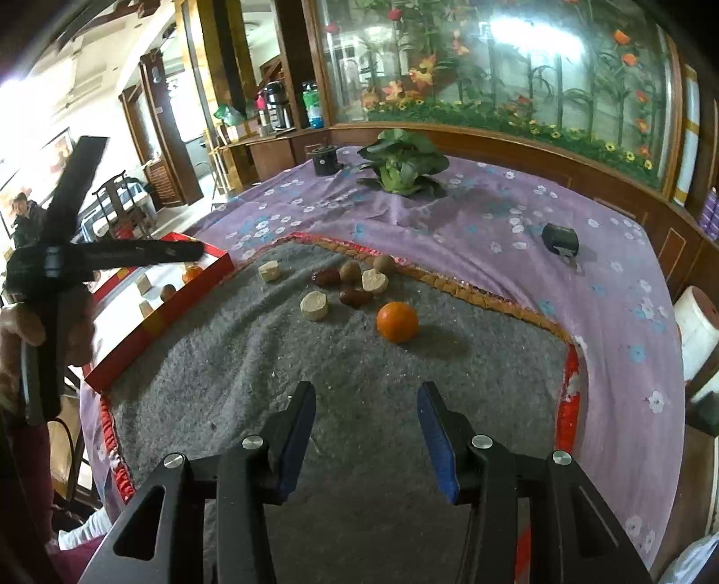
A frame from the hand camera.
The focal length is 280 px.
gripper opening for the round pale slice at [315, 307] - 0.026 m.
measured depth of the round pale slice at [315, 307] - 0.258 m.
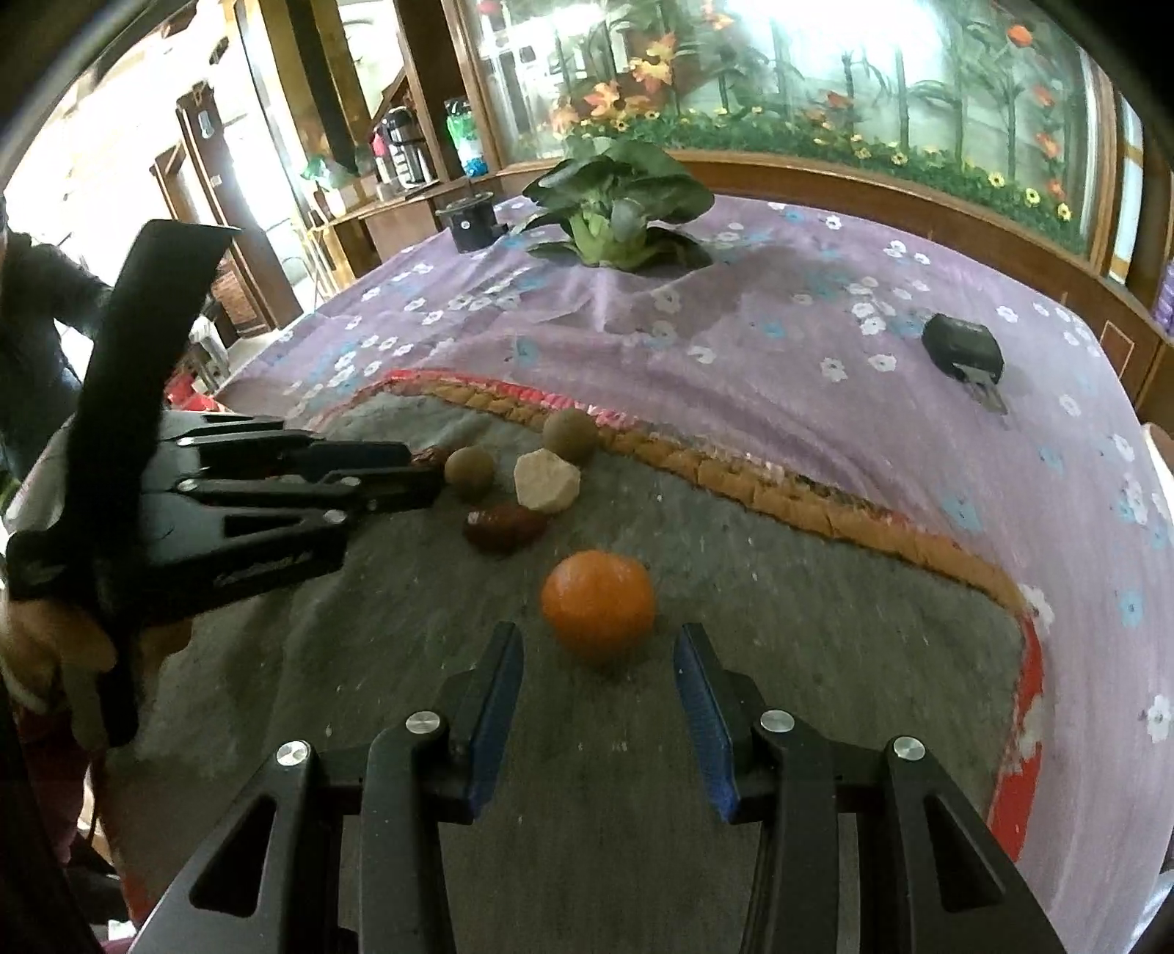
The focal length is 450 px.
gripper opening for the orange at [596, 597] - 0.032 m.
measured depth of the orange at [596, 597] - 0.124 m.
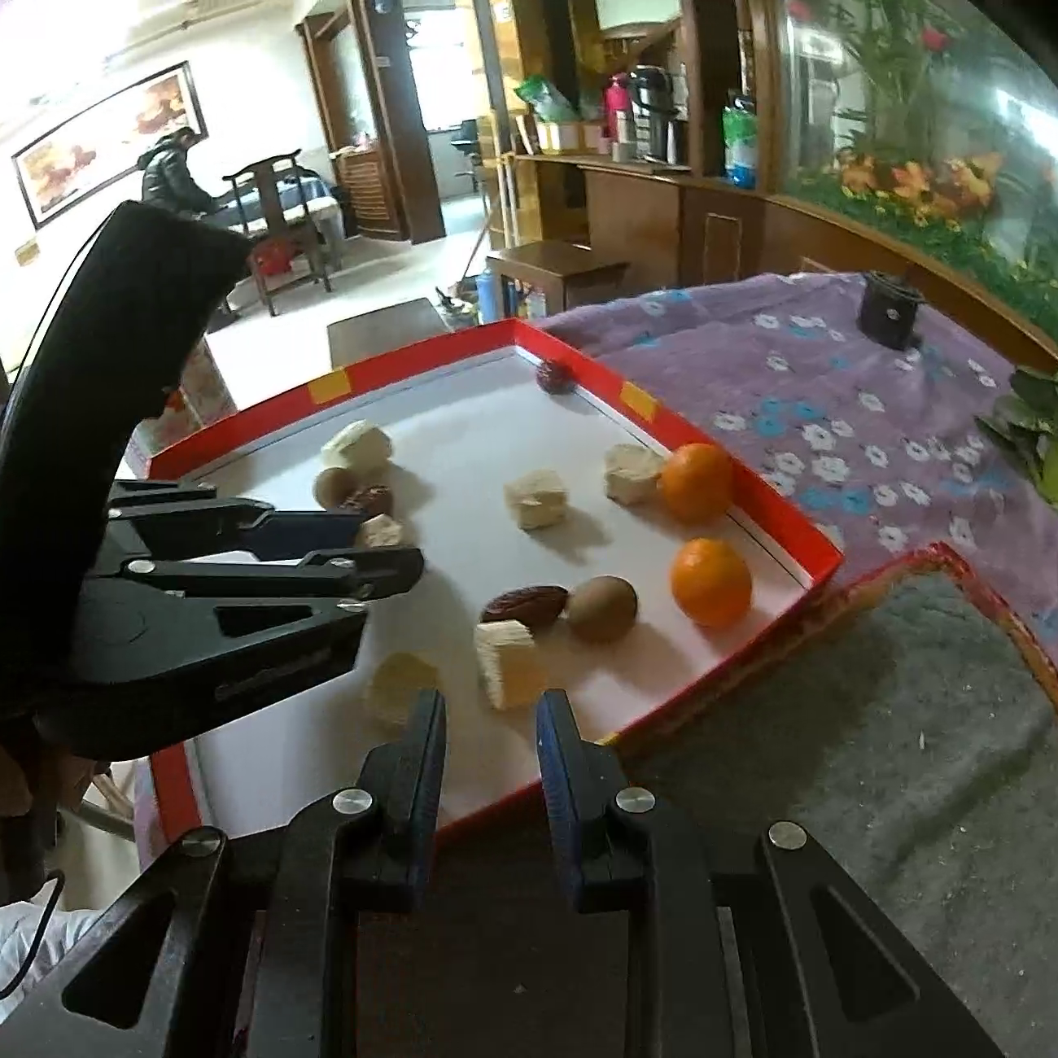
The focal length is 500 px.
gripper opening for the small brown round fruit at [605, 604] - 0.026 m.
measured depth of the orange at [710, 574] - 0.165 m.
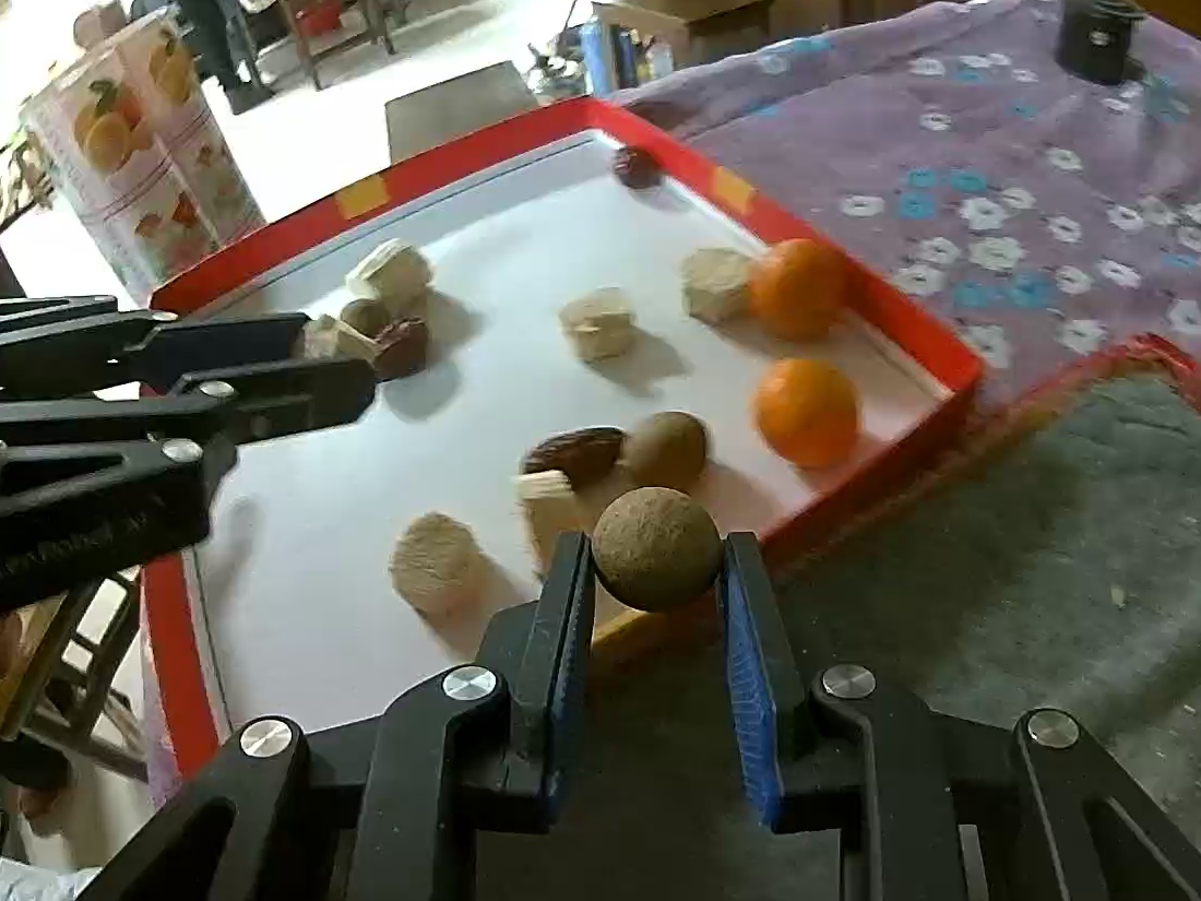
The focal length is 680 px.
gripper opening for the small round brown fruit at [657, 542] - 0.021 m.
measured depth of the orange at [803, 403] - 0.189 m.
